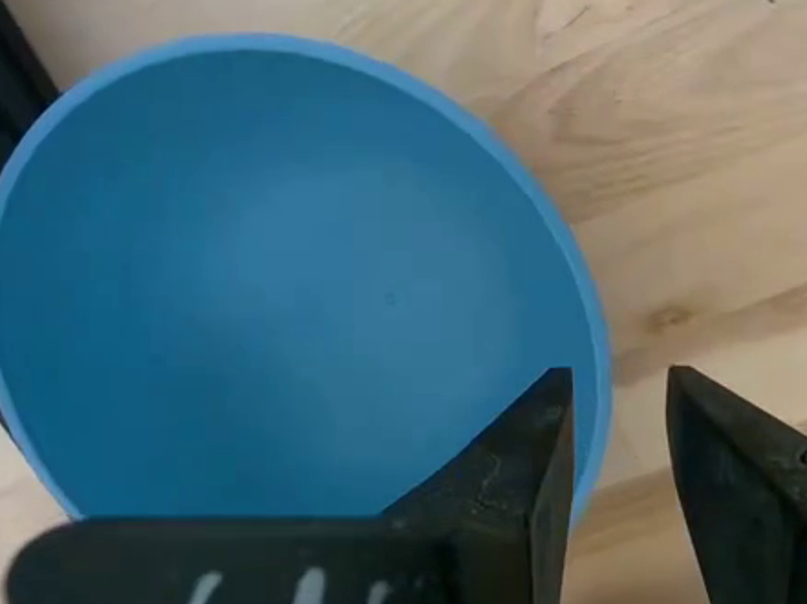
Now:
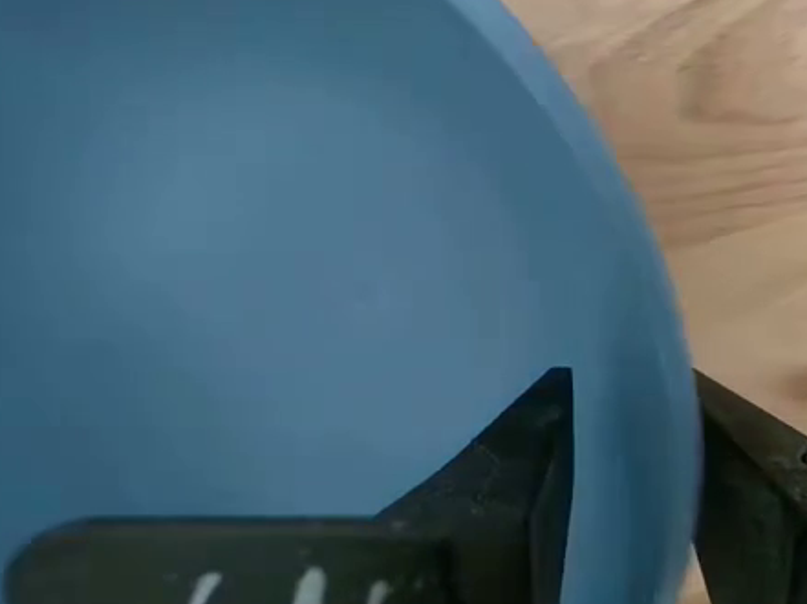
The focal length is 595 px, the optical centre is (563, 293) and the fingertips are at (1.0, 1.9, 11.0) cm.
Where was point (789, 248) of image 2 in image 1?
[630, 225]
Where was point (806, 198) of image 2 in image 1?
[637, 190]
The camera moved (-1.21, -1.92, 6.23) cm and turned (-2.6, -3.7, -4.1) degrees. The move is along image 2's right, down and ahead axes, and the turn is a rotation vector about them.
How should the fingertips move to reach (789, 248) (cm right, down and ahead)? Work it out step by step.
Same point in image 1: (630, 225)
Lens distortion: small
Without the rotation = (630, 225) rotated by (2.6, 3.7, 4.1) degrees = (676, 203)
Parallax in x = 676 - 789 = -113 px
Pixels from centre = 676 - 563 = 113 px
Depth = (focal length · move right - pixels from centre · move ahead) / parallax = (595 · (-1.21) - 113 · 6.23) / (-113) = (-719.95 - 703.99) / (-113) = -1423.94 / (-113) = 12.6 cm
Right of the camera = (x - centre x) · depth / focal length = (789 - 563) · 12.6 / 595 = 4.8 cm
Down from the camera = (y - centre y) · depth / focal length = (248 - 293) · 12.6 / 595 = -1.0 cm
Offset = (right, down, depth) - fingertips = (4.8, -1.0, 12.6) - (1.0, 1.9, 11.0) = (3.8, -2.9, 1.6) cm
Would closing now pinch that exact spot? no
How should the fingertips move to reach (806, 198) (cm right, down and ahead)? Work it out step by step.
Same point in image 1: (637, 190)
Lens distortion: small
Without the rotation = (637, 190) rotated by (2.6, 3.7, 4.1) degrees = (686, 168)
Parallax in x = 686 - 806 = -120 px
Pixels from centre = 686 - 563 = 123 px
Depth = (focal length · move right - pixels from centre · move ahead) / parallax = (595 · (-1.21) - 123 · 6.23) / (-120) = (-719.95 - 766.29) / (-120) = -1486.24 / (-120) = 12.4 cm
Right of the camera = (x - centre x) · depth / focal length = (806 - 563) · 12.4 / 595 = 5.1 cm
Down from the camera = (y - centre y) · depth / focal length = (198 - 293) · 12.4 / 595 = -2.0 cm
Offset = (right, down, depth) - fingertips = (5.1, -2.0, 12.4) - (1.0, 1.9, 11.0) = (4.1, -3.9, 1.4) cm
Would closing now pinch that exact spot? no
